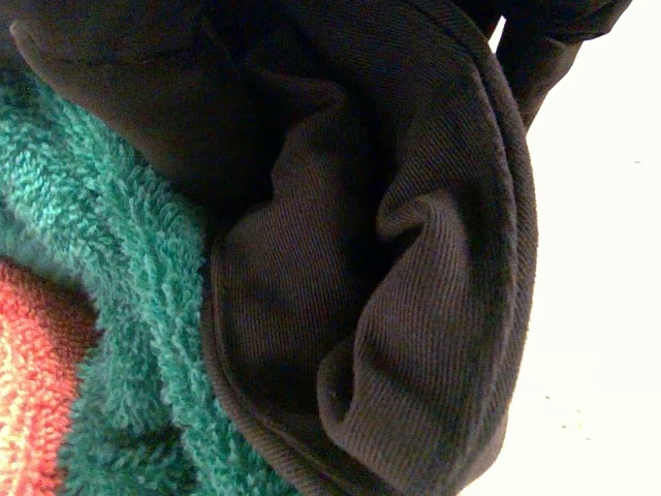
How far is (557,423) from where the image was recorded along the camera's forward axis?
1.714ft

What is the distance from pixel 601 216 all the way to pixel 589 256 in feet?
0.201

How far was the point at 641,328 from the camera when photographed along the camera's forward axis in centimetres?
53.7

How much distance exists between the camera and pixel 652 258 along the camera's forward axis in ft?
1.810

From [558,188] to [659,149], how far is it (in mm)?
158

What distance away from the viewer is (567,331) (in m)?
0.541

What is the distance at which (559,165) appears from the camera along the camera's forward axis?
57.8 cm

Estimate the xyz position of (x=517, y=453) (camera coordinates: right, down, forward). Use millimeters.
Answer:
(245, 268, 518)

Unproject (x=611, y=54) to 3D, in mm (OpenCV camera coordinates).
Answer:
(427, -285, 603)

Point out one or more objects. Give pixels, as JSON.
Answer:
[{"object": "cloth", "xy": [392, 259]}, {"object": "dark garment", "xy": [413, 259]}, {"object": "teal towel", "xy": [104, 259]}]

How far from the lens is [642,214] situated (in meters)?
0.562

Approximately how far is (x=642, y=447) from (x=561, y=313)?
0.189 metres

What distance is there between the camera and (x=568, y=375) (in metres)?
0.532

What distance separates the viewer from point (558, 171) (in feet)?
1.894

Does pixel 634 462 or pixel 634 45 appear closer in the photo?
pixel 634 462

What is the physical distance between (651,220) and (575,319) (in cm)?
17.9
